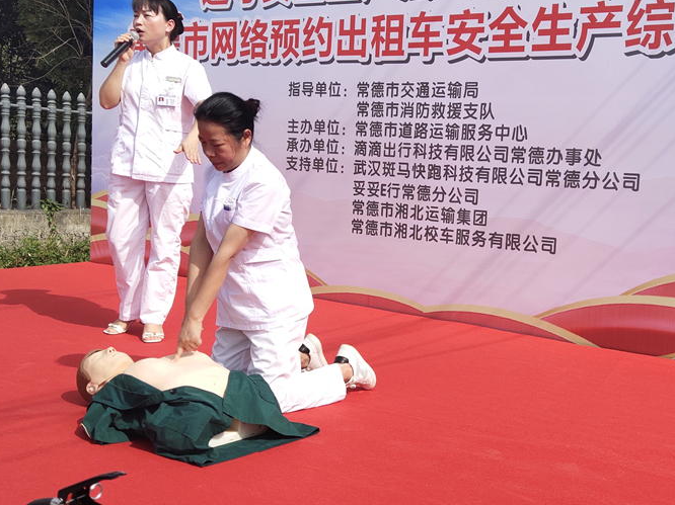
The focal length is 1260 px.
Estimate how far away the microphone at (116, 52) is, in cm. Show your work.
Opposite edges: (101, 66), (136, 32)
True size across the view ~ 22.0 cm
Size in pixels = sqrt((136 - 101)**2 + (66 - 32)**2) = 49 px
Depth = focal length * true size / size in pixels = 1260 * 22.0 / 49 = 565.7 cm
